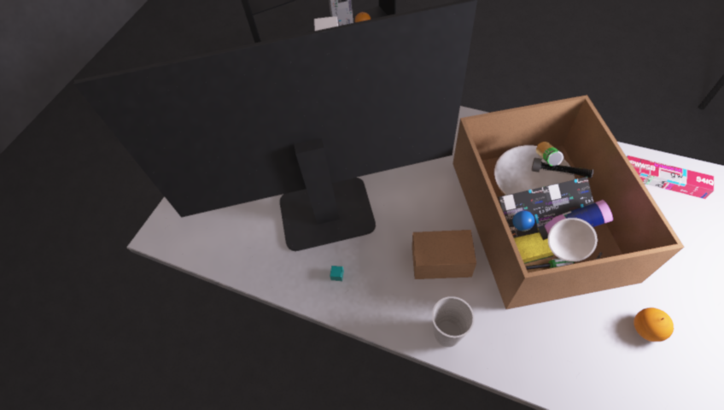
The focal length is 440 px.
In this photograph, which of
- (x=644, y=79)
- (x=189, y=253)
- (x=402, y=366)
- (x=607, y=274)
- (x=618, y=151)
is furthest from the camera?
(x=644, y=79)

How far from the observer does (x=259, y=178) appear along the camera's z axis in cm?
92.4

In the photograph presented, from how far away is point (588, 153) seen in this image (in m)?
1.045

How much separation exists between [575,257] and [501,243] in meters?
0.148

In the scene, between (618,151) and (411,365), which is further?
(411,365)

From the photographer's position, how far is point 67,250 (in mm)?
1927

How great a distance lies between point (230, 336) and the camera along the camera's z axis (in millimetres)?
1674

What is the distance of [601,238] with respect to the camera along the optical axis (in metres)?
1.009

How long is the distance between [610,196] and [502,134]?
0.275 meters

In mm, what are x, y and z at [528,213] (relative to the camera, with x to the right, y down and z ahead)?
(344, 17, 918)

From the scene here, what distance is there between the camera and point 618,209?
38.20 inches

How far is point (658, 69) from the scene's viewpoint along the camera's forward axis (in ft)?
7.429

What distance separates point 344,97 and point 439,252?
1.253 ft

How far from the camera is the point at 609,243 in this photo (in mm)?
1002

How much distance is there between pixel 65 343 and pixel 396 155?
1.558m

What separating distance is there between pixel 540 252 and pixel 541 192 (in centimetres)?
13.1

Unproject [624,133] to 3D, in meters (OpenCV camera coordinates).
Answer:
(1.220, -0.331, 2.059)

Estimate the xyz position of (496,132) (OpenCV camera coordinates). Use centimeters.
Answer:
(32.4, -17.4, 106.7)

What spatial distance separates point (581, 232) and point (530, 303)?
180mm

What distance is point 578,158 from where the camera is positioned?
3.589 ft

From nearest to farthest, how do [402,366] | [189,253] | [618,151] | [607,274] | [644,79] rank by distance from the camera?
[607,274] → [618,151] → [189,253] → [402,366] → [644,79]

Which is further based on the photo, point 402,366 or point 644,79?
point 644,79
